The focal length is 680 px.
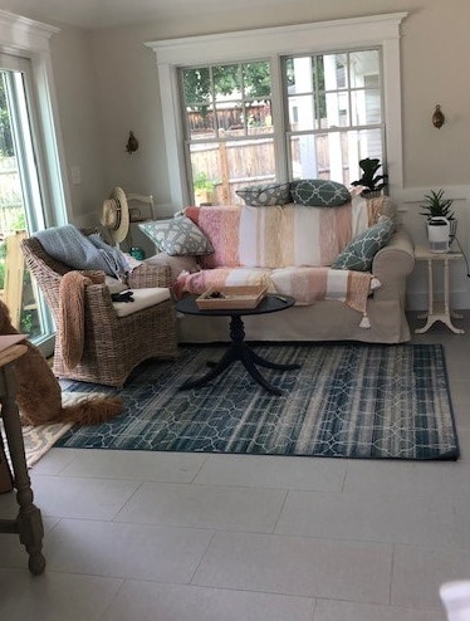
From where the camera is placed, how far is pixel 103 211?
5.19 meters

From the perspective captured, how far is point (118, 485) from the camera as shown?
2839 millimetres

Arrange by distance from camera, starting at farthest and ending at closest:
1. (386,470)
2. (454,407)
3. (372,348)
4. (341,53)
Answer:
(341,53), (372,348), (454,407), (386,470)

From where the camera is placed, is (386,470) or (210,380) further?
(210,380)

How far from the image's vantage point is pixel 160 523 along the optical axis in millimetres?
2530

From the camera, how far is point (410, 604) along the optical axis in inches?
77.5

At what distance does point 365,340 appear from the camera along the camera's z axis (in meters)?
4.36

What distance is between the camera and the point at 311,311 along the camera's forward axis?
4404mm

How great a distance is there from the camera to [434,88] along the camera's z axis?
4862mm

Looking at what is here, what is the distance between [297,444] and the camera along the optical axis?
3049 millimetres

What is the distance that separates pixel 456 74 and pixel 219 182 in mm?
1974

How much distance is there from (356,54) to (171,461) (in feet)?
11.4

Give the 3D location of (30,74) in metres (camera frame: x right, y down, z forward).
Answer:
(-1.41, -1.63, 4.67)

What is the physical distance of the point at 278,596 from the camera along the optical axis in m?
2.07

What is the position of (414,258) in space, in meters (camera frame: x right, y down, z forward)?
(1.13, -0.33, 4.28)

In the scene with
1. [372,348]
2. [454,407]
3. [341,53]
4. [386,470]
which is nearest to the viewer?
[386,470]

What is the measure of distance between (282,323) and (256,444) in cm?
151

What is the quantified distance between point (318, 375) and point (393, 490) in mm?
1330

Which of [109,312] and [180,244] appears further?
[180,244]

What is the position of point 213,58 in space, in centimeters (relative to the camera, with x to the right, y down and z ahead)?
(-17, -194, 519)

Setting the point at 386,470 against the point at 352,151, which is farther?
the point at 352,151

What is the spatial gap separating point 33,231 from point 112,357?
1415 millimetres

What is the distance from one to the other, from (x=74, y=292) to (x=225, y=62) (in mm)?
2431
